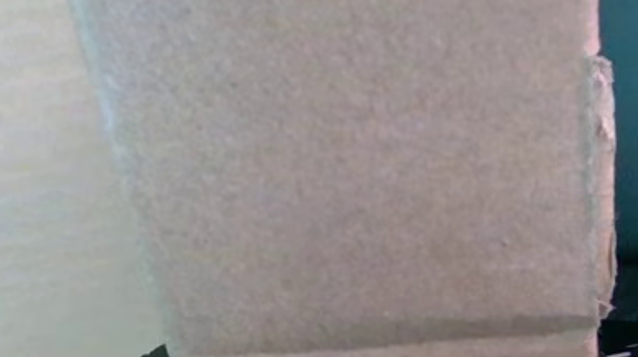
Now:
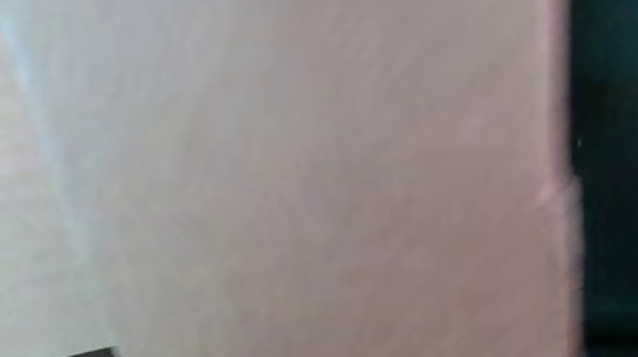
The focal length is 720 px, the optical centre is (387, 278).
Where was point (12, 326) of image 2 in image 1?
[89, 203]
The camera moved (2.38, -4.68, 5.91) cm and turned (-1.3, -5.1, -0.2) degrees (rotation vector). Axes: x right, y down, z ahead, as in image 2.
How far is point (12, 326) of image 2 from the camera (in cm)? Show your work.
Match in image 1: (89, 203)
Lens distortion: small
With the camera's turn undone = (89, 203) rotated by (1.3, 5.1, 0.2) degrees = (161, 188)
Shift in x = 161 − 12 = 149 px
Pixels from centre = 161 − 387 = -226 px
Depth = (focal length × move right − pixels from centre × move ahead) / shift = (720 × 2.38 − (-226) × 5.91) / 149 = (1713.6 − (-1335.66)) / 149 = 3049.26 / 149 = 20.5 cm
